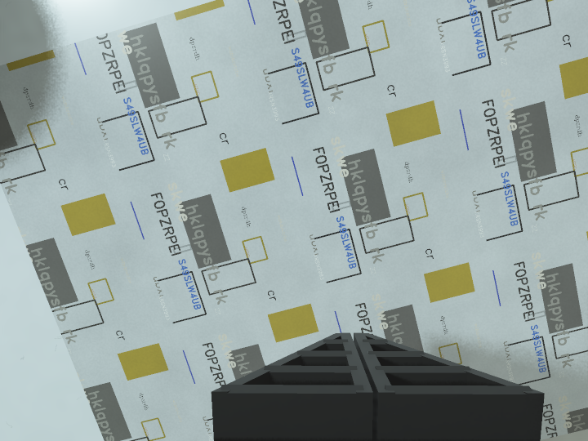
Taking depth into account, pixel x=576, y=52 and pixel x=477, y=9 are 0.041 m apart.
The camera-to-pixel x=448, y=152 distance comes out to 0.196 m.
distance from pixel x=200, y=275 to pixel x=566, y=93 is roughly 0.158 m
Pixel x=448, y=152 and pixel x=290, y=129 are 0.062 m apart.
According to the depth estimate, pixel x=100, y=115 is 0.194 m from the camera.
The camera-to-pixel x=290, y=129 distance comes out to 0.195 m.
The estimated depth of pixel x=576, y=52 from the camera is 0.188 m.
